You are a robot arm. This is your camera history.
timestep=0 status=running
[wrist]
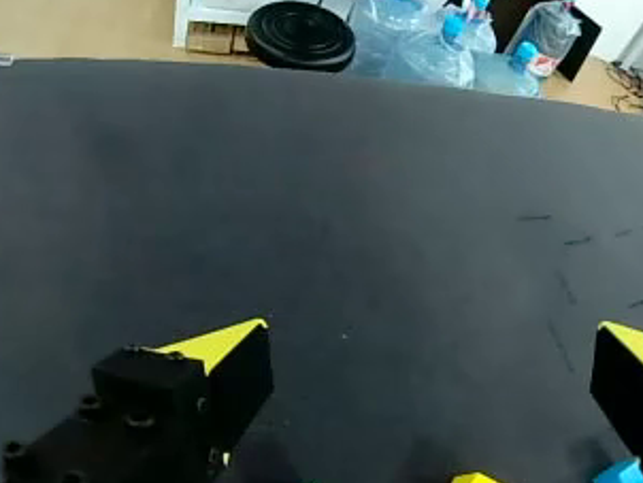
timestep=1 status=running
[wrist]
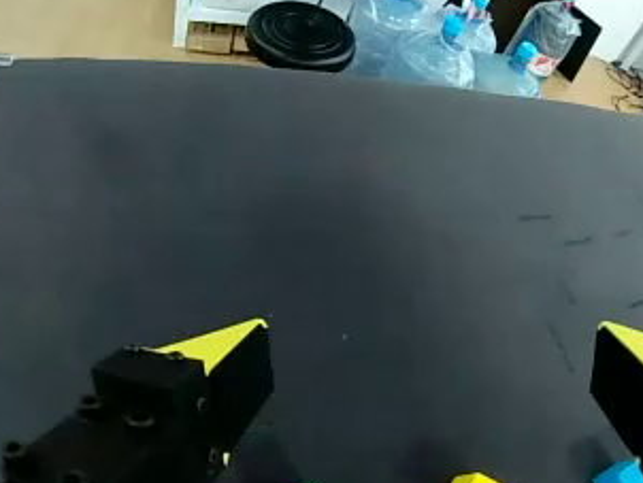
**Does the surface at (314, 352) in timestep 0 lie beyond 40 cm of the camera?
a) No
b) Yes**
a)

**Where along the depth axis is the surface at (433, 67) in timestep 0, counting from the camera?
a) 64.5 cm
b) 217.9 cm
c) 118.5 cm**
c)

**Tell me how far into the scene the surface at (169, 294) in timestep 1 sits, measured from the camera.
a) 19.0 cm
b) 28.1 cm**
b)

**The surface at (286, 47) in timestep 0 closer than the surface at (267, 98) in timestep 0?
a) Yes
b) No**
b)

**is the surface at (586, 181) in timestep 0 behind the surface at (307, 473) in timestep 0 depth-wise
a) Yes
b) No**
a)

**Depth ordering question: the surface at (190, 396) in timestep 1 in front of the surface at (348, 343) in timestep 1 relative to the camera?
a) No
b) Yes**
b)

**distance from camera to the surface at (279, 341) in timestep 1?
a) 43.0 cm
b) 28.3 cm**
b)

